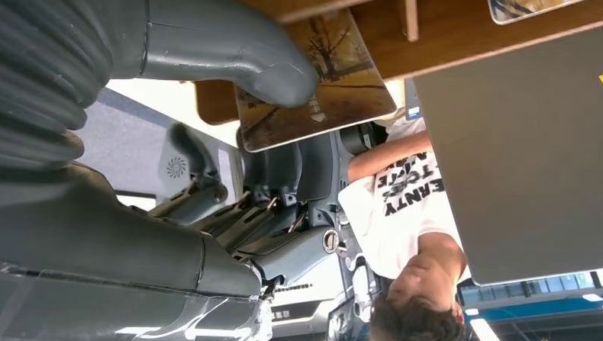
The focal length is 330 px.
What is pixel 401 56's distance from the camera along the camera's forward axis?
128 mm

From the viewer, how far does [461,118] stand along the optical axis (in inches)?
11.20

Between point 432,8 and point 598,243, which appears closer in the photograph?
point 432,8

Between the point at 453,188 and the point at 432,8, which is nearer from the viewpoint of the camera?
the point at 432,8

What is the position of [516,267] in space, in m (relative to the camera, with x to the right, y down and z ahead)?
(0.148, 0.067, 0.220)

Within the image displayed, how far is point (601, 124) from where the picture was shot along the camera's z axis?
0.769 ft

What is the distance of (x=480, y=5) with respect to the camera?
12.0 cm

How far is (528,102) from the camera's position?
264 millimetres

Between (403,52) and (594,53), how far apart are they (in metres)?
0.240

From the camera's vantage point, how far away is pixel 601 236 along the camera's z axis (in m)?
0.208

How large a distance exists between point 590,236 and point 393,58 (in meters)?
0.195

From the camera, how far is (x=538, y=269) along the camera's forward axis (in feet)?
0.702

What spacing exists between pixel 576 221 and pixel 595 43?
15.4cm

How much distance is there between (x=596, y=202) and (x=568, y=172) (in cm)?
2.6

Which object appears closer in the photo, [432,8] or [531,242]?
[432,8]

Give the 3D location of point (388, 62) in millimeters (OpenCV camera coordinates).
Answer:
(35, -43, 130)

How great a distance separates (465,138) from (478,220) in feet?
0.237

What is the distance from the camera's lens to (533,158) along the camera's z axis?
24.6 cm

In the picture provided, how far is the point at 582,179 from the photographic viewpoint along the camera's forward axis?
0.741ft

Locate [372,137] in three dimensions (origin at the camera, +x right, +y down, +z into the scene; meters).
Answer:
(0.195, -0.089, 0.891)

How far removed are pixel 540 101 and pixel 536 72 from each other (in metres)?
0.031
